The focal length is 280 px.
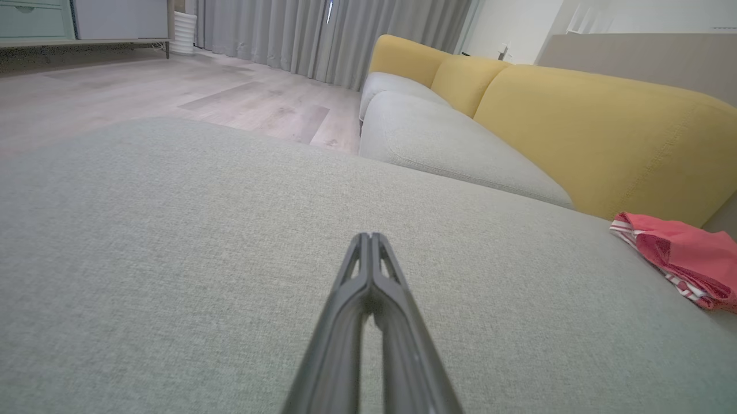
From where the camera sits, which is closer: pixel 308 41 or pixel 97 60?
pixel 97 60

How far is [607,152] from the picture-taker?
73.0 cm

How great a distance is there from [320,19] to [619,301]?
372.8 cm

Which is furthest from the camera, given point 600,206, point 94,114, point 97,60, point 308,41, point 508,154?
point 308,41

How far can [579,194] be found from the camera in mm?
781

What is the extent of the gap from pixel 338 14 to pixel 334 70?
56.8 cm

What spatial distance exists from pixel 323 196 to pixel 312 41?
357.8 centimetres

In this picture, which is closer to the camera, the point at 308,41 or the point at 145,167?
the point at 145,167

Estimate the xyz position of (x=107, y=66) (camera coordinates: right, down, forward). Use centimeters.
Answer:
(-169.4, -100.0, 173.5)

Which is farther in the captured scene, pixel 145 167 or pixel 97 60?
pixel 97 60

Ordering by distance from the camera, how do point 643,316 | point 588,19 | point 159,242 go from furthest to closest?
point 588,19
point 643,316
point 159,242

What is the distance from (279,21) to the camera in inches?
121.68

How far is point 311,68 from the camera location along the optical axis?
3330 mm

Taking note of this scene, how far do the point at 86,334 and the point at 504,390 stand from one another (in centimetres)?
24.5

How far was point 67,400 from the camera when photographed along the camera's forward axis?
120 mm

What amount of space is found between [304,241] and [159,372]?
0.413ft

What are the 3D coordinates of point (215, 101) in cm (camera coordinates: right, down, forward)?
(-93.1, -72.2, 169.0)

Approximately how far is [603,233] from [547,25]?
176.4 cm

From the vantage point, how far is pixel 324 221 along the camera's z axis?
0.868 feet

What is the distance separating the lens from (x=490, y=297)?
0.780 feet

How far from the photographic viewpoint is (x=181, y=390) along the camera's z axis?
5.36 inches

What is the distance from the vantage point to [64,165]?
9.86 inches

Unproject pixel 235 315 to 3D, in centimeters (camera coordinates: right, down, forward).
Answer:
(-8.1, 5.9, 17.1)
